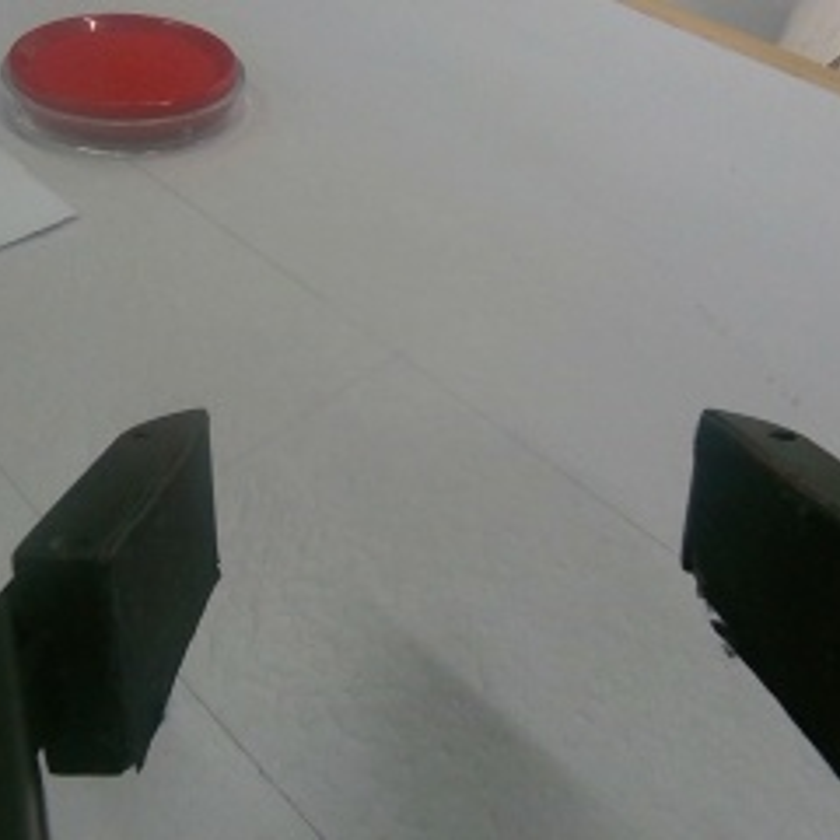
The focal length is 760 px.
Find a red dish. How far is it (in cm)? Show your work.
Pixel: (113, 78)
Endpoints: (5, 78), (239, 78)
Span in pixels = 239 - 5 = 234 px
Actual span ~ 7.4 cm
Distance = focal length * actual span / span in pixels = 760 * 7.4 / 234 = 24.0 cm
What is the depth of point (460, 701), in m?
0.136
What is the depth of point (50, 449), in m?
0.162
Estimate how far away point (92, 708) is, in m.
0.069
